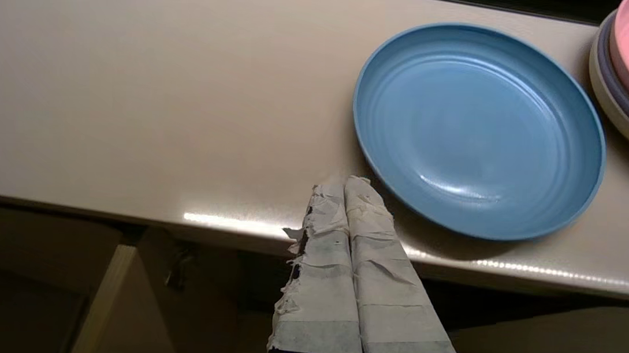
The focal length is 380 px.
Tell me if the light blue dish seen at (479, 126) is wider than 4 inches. Yes.
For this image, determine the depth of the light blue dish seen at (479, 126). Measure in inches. Roughly 12 inches.
